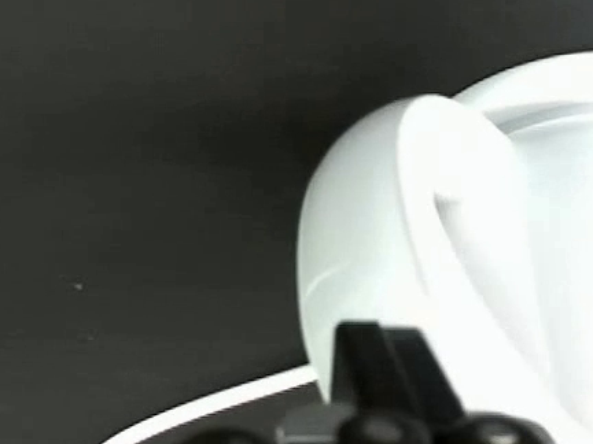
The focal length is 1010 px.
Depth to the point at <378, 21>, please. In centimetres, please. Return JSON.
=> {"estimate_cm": 31.1}
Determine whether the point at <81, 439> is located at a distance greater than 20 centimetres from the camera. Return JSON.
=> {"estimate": true}
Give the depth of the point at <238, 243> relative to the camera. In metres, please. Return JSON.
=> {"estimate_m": 0.358}
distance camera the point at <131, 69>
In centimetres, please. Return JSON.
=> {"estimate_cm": 31.8}
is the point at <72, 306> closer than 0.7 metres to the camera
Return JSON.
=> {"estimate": true}
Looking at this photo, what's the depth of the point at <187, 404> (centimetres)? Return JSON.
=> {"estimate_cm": 40.4}
